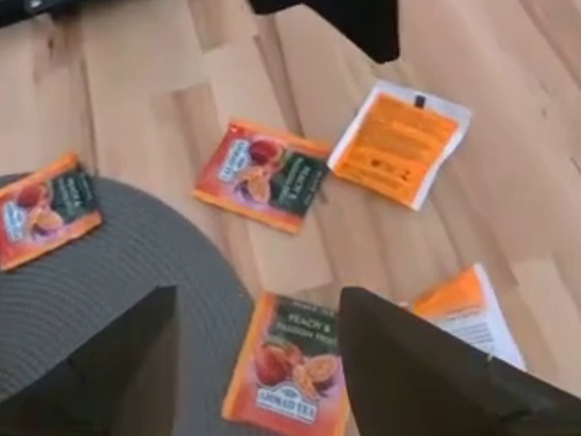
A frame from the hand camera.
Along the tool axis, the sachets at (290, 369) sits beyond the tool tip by 0.169 m.
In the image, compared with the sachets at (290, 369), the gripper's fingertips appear higher.
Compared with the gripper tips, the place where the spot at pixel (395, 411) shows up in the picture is lower.
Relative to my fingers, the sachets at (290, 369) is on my right.
